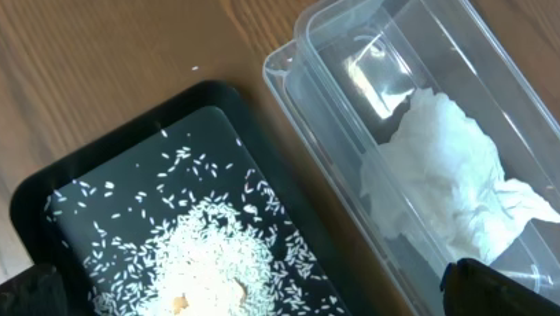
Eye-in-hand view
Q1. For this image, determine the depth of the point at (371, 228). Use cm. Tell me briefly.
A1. Roughly 38.9 cm from the viewpoint.

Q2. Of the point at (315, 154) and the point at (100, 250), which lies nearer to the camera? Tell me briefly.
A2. Closer: the point at (100, 250)

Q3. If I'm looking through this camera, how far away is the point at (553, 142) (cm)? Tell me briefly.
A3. That's 34.4 cm.

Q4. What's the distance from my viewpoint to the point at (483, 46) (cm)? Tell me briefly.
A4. About 34.4 cm from the camera.

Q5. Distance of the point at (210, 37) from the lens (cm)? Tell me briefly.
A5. It's 39.2 cm away.

